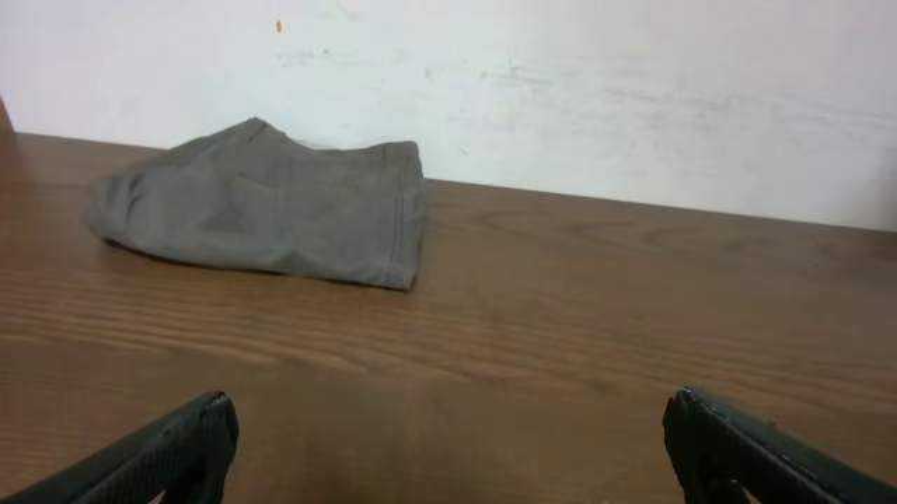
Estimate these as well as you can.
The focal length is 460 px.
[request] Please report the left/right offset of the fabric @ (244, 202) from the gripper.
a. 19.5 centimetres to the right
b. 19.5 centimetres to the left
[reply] b.
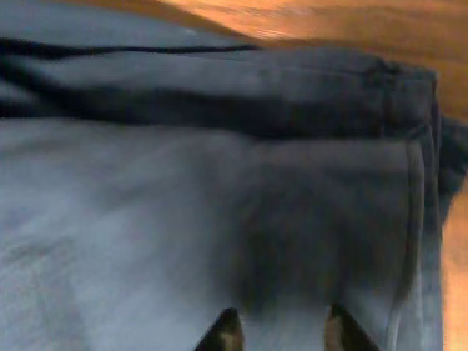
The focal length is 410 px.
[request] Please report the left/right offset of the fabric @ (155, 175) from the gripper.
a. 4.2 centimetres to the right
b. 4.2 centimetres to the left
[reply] b.
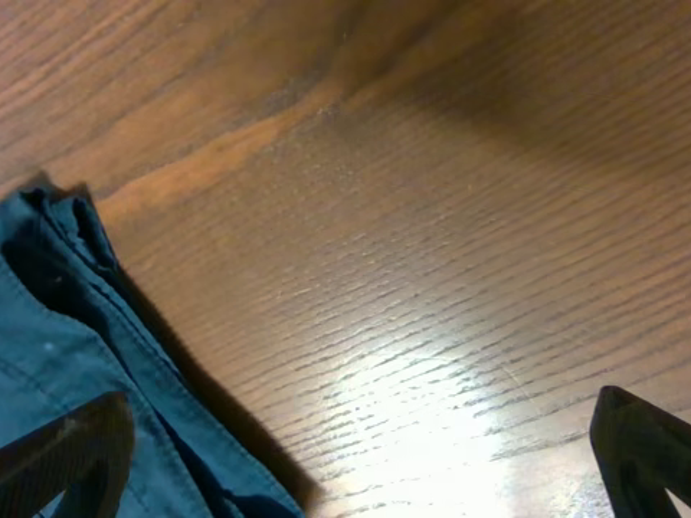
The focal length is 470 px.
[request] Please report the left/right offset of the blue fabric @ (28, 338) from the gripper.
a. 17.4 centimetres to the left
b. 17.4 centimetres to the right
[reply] a.
